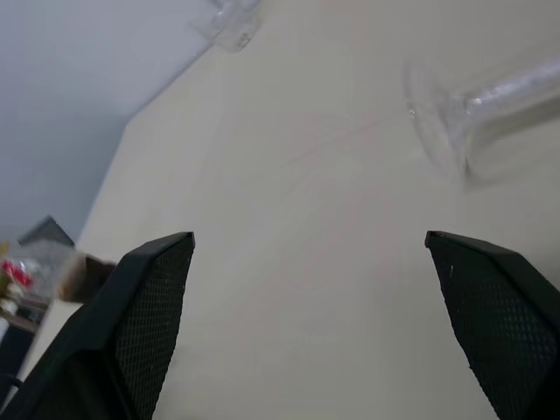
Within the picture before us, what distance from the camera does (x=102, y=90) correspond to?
83.4cm

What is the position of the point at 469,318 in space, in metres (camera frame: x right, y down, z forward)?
(0.045, 0.025, 0.080)

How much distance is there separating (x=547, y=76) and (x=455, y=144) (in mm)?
54

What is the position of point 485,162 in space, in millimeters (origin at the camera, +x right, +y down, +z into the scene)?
(114, -26, 185)

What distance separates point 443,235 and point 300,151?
0.709 feet

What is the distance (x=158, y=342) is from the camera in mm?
72

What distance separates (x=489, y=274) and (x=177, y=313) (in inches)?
2.83

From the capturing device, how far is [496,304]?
0.070 meters

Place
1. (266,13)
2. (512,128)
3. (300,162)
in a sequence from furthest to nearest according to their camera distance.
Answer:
1. (266,13)
2. (300,162)
3. (512,128)

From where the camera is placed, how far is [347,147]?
26.2cm

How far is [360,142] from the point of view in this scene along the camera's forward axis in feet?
0.837

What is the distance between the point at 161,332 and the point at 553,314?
0.074 meters

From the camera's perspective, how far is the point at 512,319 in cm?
6.6

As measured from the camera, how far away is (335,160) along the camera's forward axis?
26.5cm

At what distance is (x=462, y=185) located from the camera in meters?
0.187

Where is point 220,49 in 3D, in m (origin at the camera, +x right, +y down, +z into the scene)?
(-0.092, -0.274, 0.581)

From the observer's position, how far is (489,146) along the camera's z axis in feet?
0.611

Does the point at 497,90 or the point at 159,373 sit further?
the point at 497,90

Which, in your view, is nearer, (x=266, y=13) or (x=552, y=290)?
(x=552, y=290)

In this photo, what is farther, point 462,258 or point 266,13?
point 266,13

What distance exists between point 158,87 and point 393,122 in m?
0.696

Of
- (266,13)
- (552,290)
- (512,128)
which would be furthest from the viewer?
(266,13)
